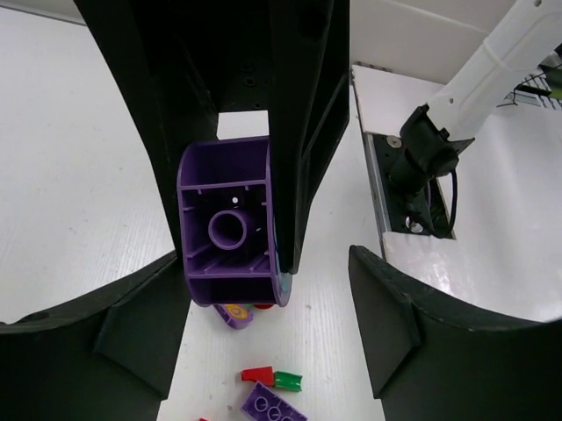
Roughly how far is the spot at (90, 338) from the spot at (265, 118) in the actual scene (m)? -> My estimate is 0.543 meters.
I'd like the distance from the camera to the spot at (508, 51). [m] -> The camera is 0.352 meters from the spot at (508, 51).
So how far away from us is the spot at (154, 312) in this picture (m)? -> Estimated at 0.104 meters.
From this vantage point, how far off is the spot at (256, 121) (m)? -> About 0.571 meters.
